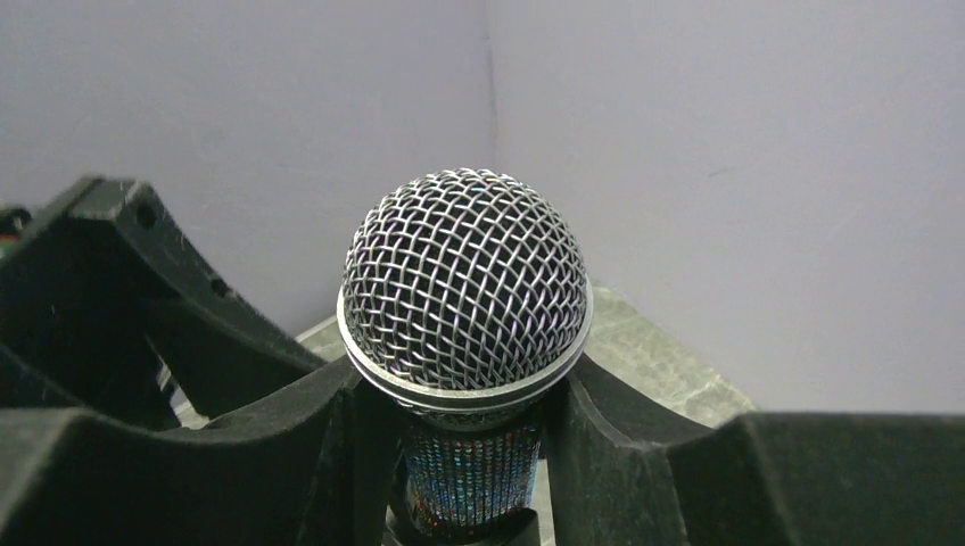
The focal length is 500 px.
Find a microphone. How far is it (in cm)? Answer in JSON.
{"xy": [463, 312], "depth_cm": 8.5}
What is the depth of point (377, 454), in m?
0.11
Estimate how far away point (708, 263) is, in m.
0.47
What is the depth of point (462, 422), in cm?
9.8
